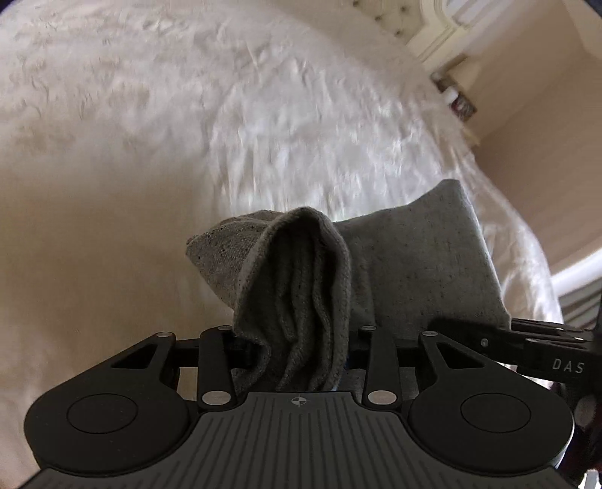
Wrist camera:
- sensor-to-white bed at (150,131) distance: 25.0 cm
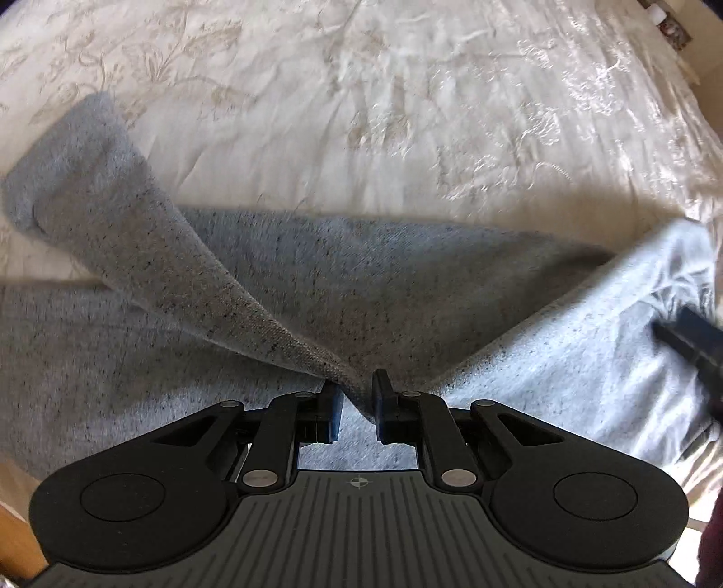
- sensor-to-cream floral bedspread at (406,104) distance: 26.6 cm
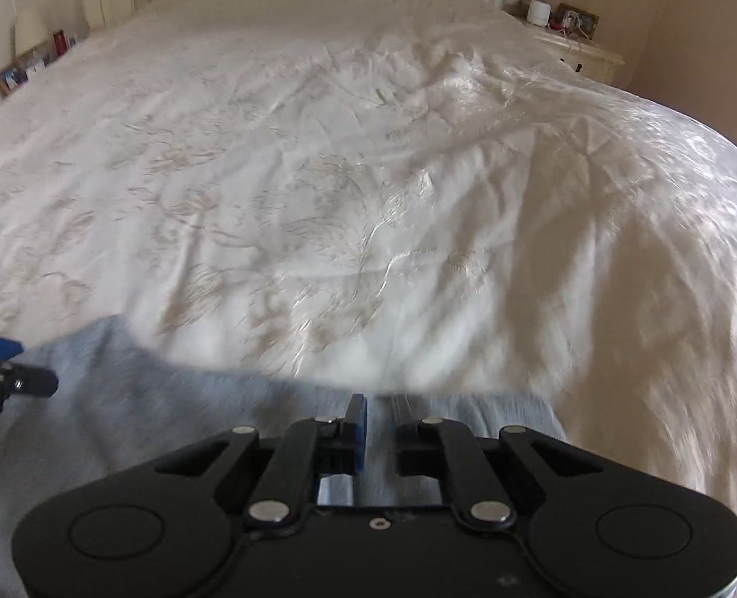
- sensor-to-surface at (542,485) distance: 5.9 cm
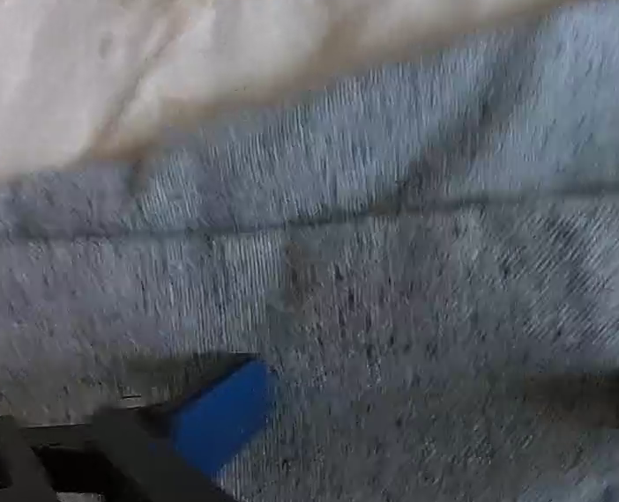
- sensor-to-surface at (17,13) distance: 21.5 cm
